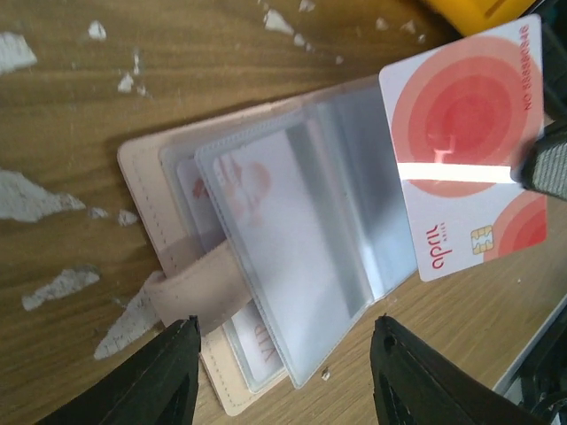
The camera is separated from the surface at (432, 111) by 11.7 cm.
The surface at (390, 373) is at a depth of 7.9 cm.
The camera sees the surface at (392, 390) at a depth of 7.9 cm.
